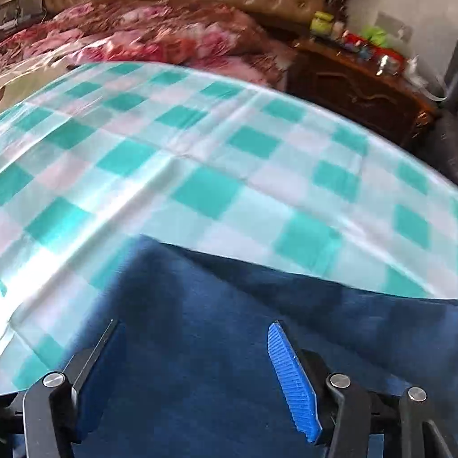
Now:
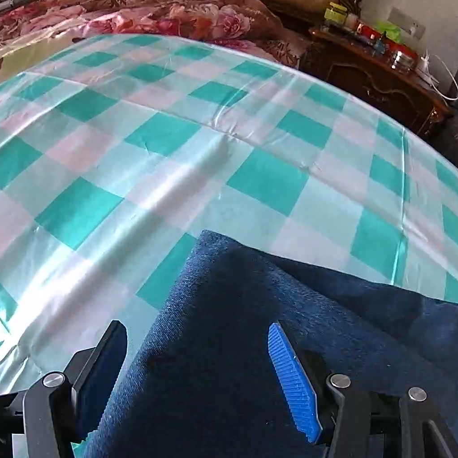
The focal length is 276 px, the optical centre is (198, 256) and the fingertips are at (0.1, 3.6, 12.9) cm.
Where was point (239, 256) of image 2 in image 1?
[158, 252]
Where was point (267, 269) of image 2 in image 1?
[187, 264]
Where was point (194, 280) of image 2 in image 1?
[124, 274]
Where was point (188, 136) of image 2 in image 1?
[145, 158]
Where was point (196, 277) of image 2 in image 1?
[126, 271]
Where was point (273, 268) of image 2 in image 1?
[192, 263]
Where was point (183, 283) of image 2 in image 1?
[117, 275]
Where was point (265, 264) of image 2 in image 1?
[185, 259]
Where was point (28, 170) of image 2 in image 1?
[22, 191]
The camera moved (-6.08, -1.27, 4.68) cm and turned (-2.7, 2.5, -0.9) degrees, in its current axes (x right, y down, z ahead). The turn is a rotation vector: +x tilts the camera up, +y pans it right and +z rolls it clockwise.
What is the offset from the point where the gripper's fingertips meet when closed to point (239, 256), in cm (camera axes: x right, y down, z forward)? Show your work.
Match in image 1: (158, 252)
Lens distortion: small
Without the rotation = (158, 252) rotated by (2.7, -2.5, 0.9) degrees = (146, 238)
Disparity in x = 146 - 239 = -93 px
Pixels from centre = 146 - 198 = -52 px
Depth = (focal length · move right - pixels from centre · move ahead) / disparity = (276 · (-6.08) - (-52) · 4.68) / (-93) = (-1678.08 - (-243.36)) / (-93) = -1434.72 / (-93) = 15.4 cm
Right of the camera = (x - centre x) · depth / focal length = (239 - 198) · 15.4 / 276 = 2.3 cm
Down from the camera = (y - centre y) · depth / focal length = (256 - 256) · 15.4 / 276 = 0.0 cm
Offset = (right, down, depth) - fingertips = (2.3, 0.0, 15.4) - (0.1, 3.6, 12.9) = (2.2, -3.6, 2.5) cm
Between the fingers? no
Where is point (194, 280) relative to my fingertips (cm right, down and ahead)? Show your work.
Match in image 1: (124, 274)
Lens distortion: small
Without the rotation = (124, 274) rotated by (2.7, -2.5, 0.9) degrees = (111, 260)
Disparity in x = 111 - 194 = -83 px
Pixels from centre = 111 - 198 = -87 px
Depth = (focal length · move right - pixels from centre · move ahead) / disparity = (276 · (-6.08) - (-87) · 4.68) / (-83) = (-1678.08 - (-407.16)) / (-83) = -1270.92 / (-83) = 15.3 cm
Right of the camera = (x - centre x) · depth / focal length = (194 - 198) · 15.3 / 276 = -0.2 cm
Down from the camera = (y - centre y) · depth / focal length = (280 - 256) · 15.3 / 276 = 1.3 cm
Offset = (right, down, depth) - fingertips = (-0.2, 1.3, 15.3) - (0.1, 3.6, 12.9) = (-0.3, -2.3, 2.4) cm
Between the fingers? no
